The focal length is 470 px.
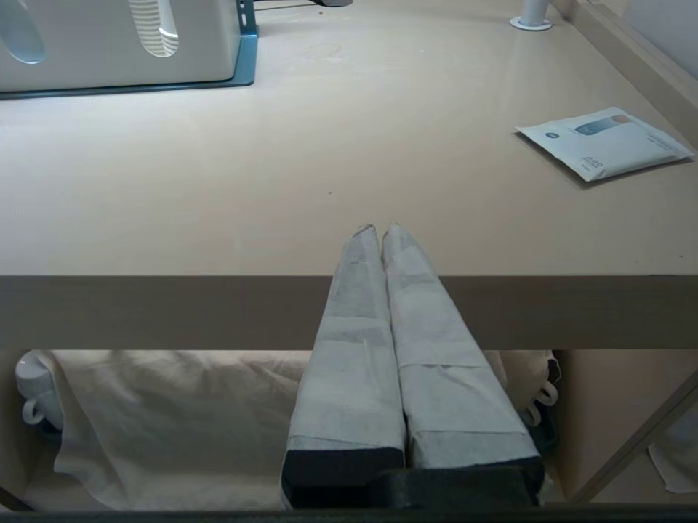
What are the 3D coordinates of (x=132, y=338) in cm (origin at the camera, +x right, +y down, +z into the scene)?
(-17.3, 6.1, 37.2)

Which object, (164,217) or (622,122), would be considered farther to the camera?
(622,122)

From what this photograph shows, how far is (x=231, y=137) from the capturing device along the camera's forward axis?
453 millimetres

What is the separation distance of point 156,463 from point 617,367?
25.34 inches

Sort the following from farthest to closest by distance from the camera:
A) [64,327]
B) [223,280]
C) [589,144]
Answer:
[589,144]
[64,327]
[223,280]

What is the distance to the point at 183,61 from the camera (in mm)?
512

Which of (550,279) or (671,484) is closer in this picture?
(550,279)

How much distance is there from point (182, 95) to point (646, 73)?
504 mm

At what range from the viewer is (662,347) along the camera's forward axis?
393 mm

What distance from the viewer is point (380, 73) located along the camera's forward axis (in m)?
0.56

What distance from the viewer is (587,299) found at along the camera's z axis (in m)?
0.34

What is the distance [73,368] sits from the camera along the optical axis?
2.099 feet

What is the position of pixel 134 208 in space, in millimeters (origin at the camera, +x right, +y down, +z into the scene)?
(-172, -43, 376)

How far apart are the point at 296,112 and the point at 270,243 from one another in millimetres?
201

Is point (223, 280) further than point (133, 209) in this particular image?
No

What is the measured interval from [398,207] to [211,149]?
18.8 centimetres

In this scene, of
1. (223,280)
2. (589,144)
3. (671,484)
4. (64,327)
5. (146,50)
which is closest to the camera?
(223,280)

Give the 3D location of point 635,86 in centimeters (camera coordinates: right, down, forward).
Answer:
(31.8, -19.5, 53.0)

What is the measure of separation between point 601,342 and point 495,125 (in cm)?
22.6

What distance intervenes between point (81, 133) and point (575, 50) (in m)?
0.59

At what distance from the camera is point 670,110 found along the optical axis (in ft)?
1.56

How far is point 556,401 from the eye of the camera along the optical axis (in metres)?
0.68

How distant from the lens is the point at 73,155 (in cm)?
43.2
